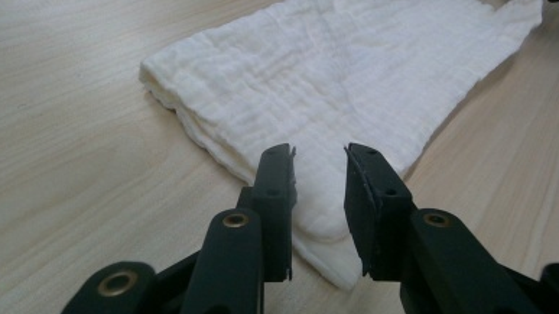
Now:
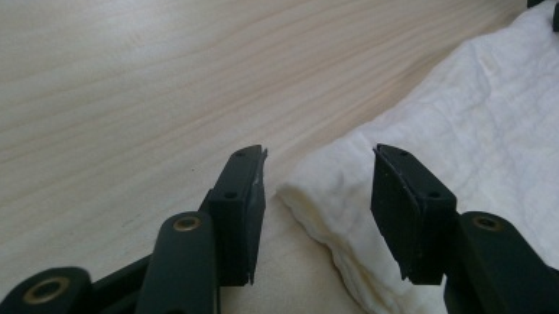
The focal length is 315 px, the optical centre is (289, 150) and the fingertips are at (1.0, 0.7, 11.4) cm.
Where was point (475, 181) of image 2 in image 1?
[298, 59]
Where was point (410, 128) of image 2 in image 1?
[240, 24]
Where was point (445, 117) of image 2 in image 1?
[272, 17]
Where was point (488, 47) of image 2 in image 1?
out of view
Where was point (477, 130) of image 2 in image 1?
[306, 27]
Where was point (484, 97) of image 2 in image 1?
[318, 6]
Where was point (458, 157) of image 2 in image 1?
[280, 41]
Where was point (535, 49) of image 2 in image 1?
out of view
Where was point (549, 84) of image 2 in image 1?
[402, 6]
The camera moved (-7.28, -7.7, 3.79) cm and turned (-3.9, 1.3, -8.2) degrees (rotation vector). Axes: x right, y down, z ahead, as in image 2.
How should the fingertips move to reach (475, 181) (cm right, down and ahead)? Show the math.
Same point in image 1: (298, 59)
Lens distortion: small
With the camera's turn undone = (298, 59) rotated by (3.9, -1.3, 8.2) degrees = (306, 37)
Shift in x = 306 - 475 = -169 px
Pixels from centre = 306 - 289 = 17 px
Depth = (focal length · move right - pixels from centre · move ahead) / shift = (315 · (-7.28) - 17 · 3.79) / (-169) = (-2293.2 - 64.43) / (-169) = -2357.63 / (-169) = 14.0 cm
Right of the camera = (x - centre x) · depth / focal length = (475 - 289) · 14.0 / 315 = 8.3 cm
Down from the camera = (y - centre y) · depth / focal length = (181 - 150) · 14.0 / 315 = 1.4 cm
From the fingertips = (right, down, depth) - fingertips = (8.3, 1.4, 14.0) - (1.0, 0.7, 11.4) = (7.3, 0.7, 2.6) cm
Is that point where the fingertips would close? no
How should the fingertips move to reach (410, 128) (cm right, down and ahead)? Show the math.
Same point in image 1: (240, 24)
Lens distortion: small
With the camera's turn undone = (240, 24) rotated by (3.9, -1.3, 8.2) degrees = (252, -9)
Shift in x = 252 - 410 = -158 px
Pixels from centre = 252 - 289 = -37 px
Depth = (focal length · move right - pixels from centre · move ahead) / shift = (315 · (-7.28) - (-37) · 3.79) / (-158) = (-2293.2 - (-140.23)) / (-158) = -2152.97 / (-158) = 13.6 cm
Right of the camera = (x - centre x) · depth / focal length = (410 - 289) · 13.6 / 315 = 5.2 cm
Down from the camera = (y - centre y) · depth / focal length = (128 - 150) · 13.6 / 315 = -0.9 cm
From the fingertips = (right, down, depth) - fingertips = (5.2, -0.9, 13.6) - (1.0, 0.7, 11.4) = (4.2, -1.6, 2.2) cm
Is that point where the fingertips would close? no
